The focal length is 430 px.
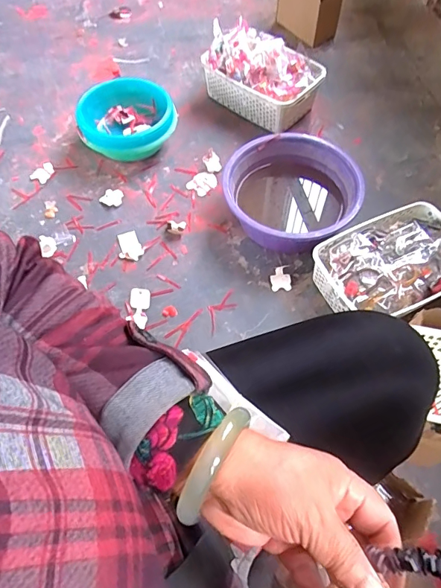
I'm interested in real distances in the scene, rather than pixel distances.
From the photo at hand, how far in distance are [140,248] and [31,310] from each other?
688 millimetres

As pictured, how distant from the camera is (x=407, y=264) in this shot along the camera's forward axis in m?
0.82

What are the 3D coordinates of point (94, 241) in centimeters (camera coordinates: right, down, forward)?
(-28.6, -11.9, 97.5)

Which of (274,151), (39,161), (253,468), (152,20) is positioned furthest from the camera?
(152,20)

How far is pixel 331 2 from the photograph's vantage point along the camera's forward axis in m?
1.22

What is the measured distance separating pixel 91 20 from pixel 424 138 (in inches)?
44.02

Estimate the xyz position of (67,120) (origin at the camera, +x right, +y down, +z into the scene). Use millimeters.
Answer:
(-419, -477, 1181)

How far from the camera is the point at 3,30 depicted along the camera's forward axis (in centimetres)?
138.3

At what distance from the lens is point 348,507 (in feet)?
0.84

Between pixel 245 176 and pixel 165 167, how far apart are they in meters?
0.22

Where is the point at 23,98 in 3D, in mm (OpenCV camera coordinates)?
(-559, -555, 1223)

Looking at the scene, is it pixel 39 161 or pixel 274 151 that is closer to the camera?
pixel 274 151

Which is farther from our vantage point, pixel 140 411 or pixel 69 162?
pixel 69 162

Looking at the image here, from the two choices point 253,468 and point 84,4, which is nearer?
point 253,468

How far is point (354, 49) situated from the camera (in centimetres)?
131.8

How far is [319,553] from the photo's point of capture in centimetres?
23.2

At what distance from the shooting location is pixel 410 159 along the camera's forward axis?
1.10 metres

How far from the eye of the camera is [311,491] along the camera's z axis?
23.7 cm

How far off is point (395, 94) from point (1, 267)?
4.157 ft

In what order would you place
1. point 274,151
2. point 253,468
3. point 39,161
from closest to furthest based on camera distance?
point 253,468 → point 274,151 → point 39,161

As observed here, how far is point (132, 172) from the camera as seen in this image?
42.16 inches

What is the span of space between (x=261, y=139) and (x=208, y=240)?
0.26 meters

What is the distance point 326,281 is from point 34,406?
0.71 m
